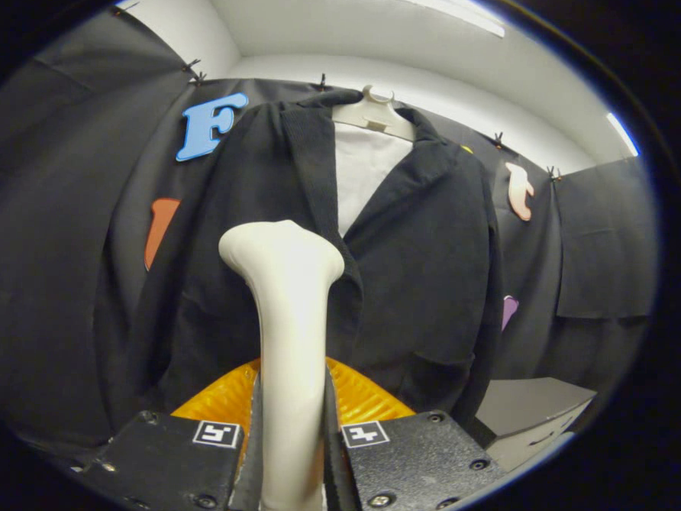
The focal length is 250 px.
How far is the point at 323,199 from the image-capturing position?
0.812 ft

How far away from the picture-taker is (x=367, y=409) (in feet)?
0.271

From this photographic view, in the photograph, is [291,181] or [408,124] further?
[408,124]

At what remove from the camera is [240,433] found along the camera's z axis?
0.179 feet

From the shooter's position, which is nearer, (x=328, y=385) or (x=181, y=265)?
(x=328, y=385)

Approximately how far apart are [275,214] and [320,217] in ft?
0.155

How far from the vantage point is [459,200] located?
0.958ft

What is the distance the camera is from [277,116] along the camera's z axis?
289 mm

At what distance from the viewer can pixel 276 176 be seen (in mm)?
255

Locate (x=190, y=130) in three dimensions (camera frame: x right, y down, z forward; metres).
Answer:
(-0.508, -0.525, 0.648)

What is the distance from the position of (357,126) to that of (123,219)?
2.389 feet

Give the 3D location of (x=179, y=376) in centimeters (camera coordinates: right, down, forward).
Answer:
(-15.9, 14.6, 18.2)

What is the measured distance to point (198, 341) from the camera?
198mm

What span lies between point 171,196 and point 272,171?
0.581 meters

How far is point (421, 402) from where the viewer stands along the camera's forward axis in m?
0.215

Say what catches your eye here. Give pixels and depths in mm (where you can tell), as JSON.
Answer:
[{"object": "pale hanger", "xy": [373, 112]}, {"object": "garment steamer", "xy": [287, 349], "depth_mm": 107}, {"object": "white shirt", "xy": [363, 177], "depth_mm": 282}, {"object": "dark jacket", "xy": [405, 265], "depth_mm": 252}, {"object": "grey box", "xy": [527, 414]}]

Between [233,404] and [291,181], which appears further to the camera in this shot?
[291,181]

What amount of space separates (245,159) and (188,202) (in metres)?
0.092
